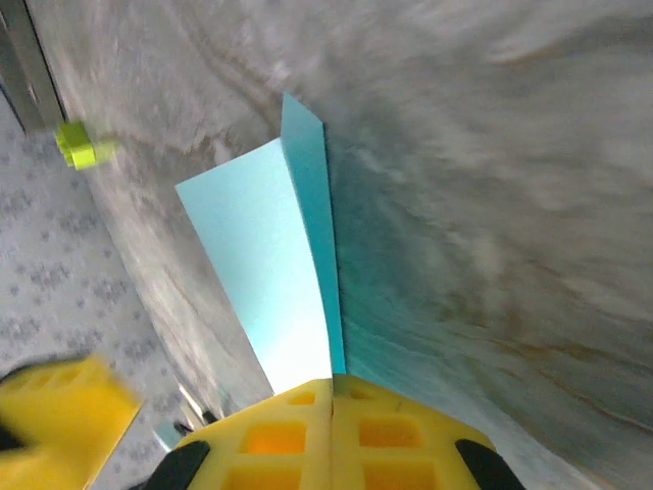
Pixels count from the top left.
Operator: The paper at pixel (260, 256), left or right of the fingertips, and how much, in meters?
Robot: I'd say 0.024 m left.
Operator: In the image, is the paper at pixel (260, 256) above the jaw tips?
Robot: Yes.
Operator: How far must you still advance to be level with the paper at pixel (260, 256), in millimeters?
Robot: The paper at pixel (260, 256): 51 mm.
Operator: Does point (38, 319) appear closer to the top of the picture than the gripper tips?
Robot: Yes.
